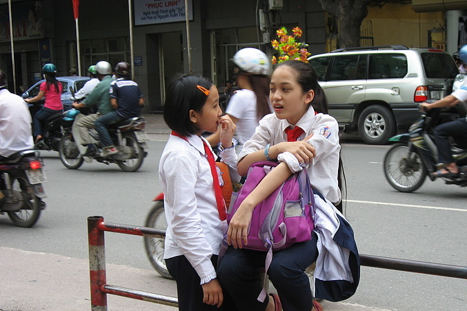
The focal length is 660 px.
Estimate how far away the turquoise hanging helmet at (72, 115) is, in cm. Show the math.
Endpoints: (62, 118), (79, 111)
Physical span: about 33.7 cm
Span in pixels = sqrt((79 - 62)^2 + (118 - 111)^2) = 18 px
Distance from the camera = focal length * physical span / span in pixels = 660 * 33.7 / 18 = 1235.7 cm
